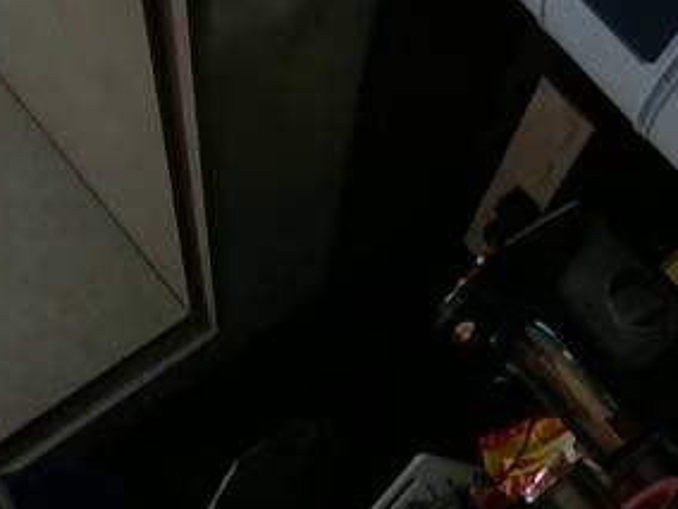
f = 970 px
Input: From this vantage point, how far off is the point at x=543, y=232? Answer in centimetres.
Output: about 89.0 cm
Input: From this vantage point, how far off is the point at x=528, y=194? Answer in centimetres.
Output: about 113.9 cm
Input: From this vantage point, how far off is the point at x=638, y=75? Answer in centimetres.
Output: about 60.4 cm
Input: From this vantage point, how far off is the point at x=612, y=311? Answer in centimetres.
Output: about 86.0 cm
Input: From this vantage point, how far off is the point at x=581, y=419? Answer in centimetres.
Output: about 86.3 cm
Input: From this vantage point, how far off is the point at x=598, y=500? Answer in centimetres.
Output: about 62.5 cm
